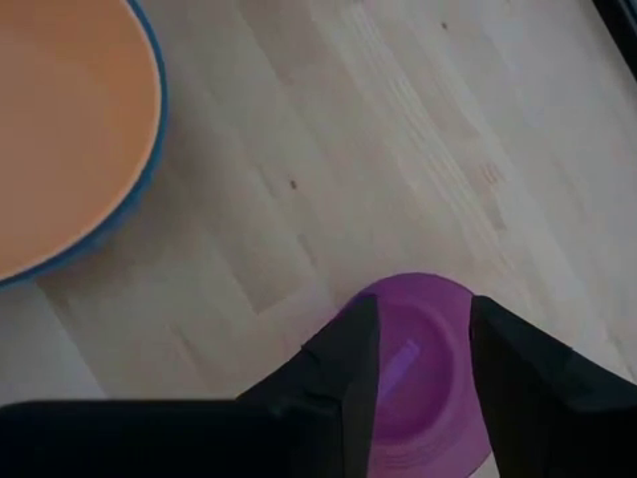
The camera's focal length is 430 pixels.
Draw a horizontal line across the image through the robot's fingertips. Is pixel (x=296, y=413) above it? No.
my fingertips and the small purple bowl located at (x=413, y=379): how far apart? Approximately 18.7 cm.
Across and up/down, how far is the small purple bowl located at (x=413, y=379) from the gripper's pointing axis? Right by 1.3 cm, down by 12.8 cm.
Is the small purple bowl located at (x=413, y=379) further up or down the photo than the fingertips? Down.
